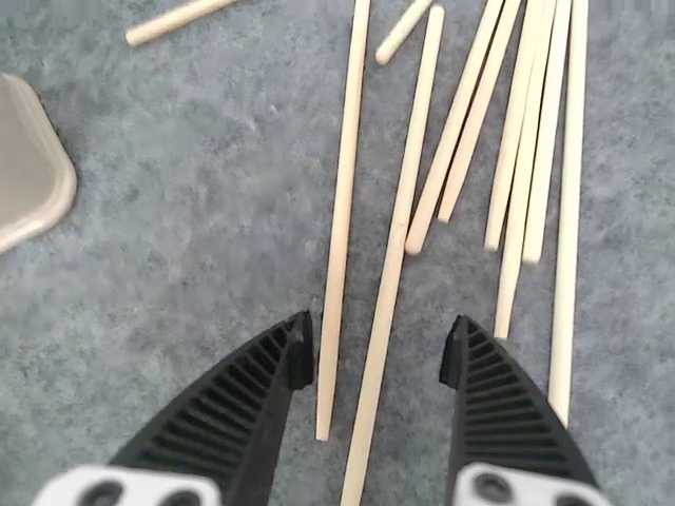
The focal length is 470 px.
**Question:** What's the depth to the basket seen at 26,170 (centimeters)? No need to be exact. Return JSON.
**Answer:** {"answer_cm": 16}

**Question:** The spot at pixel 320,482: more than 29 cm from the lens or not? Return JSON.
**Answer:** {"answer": false}

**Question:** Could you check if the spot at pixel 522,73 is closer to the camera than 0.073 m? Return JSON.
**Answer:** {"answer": false}

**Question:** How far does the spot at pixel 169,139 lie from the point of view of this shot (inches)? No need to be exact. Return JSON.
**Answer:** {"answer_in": 7}

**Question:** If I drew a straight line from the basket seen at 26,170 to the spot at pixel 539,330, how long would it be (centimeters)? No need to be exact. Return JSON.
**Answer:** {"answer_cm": 18}

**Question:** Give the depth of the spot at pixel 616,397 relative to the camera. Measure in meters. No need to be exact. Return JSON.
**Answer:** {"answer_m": 0.15}

